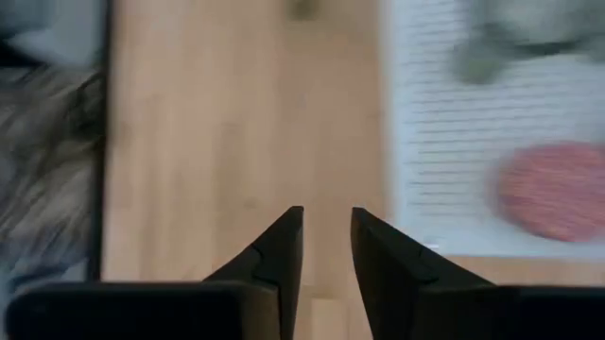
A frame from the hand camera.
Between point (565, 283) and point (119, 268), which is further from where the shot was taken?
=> Point (119, 268)
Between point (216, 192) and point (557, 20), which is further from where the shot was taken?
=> Point (216, 192)
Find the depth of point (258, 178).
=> 42.7 cm
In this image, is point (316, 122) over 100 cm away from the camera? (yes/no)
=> No
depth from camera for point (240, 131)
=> 43.8 cm
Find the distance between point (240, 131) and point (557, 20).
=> 35.4 cm
